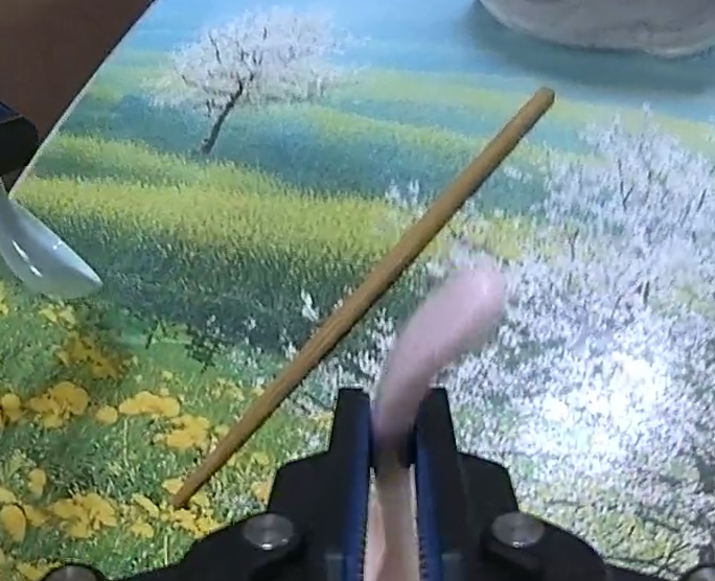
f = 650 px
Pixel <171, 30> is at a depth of 39.7 centimeters.
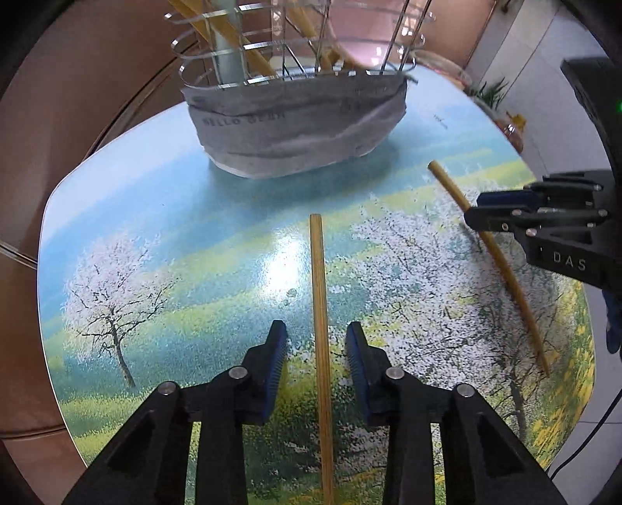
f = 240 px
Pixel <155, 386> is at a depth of 11.5 centimeters.
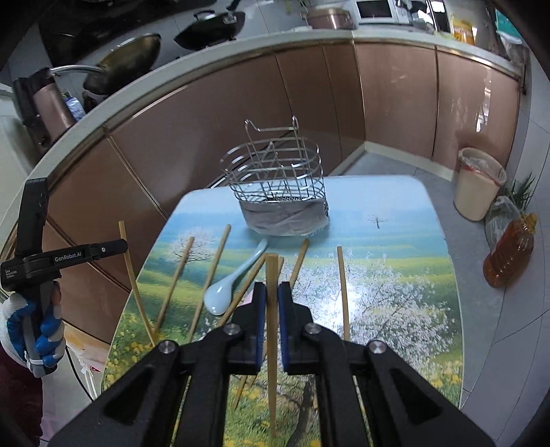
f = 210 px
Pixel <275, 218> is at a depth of 31.7 centimeters.
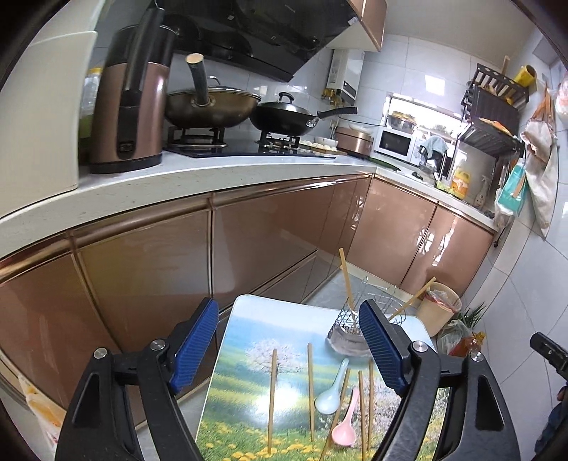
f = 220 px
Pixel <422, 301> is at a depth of 114.4 centimeters.
